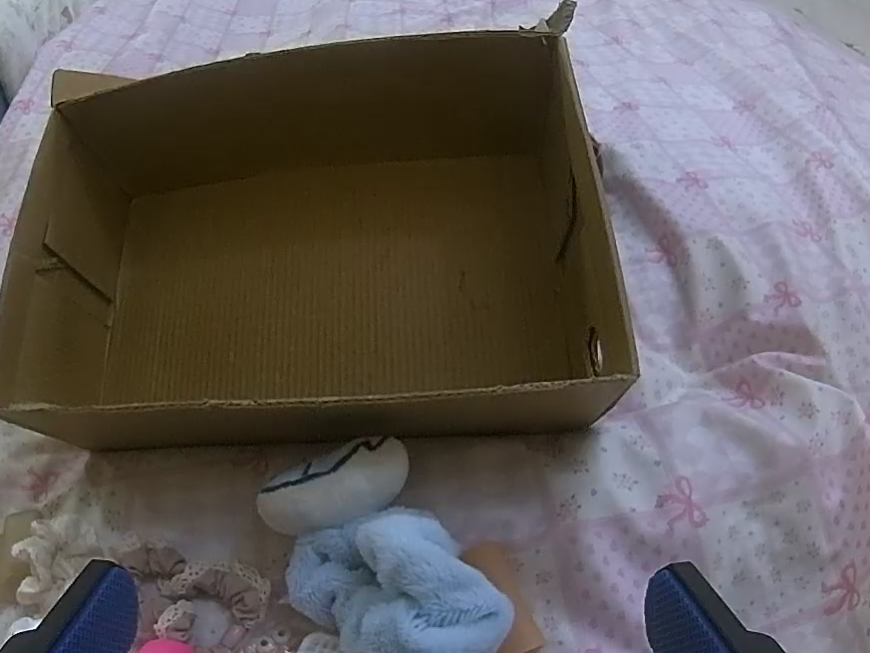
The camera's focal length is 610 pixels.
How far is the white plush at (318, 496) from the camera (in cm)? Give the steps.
Physical size: about 6.3 cm
Edge pixels: (263, 520), (409, 458)
Apparent size = sqrt((409 - 263)^2 + (520 - 458)^2) = 159 px
Depth = focal length * physical size / apparent size = 610 * 6.3 / 159 = 24.2 cm
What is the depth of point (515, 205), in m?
0.34
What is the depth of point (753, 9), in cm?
66.4
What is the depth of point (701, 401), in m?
0.28
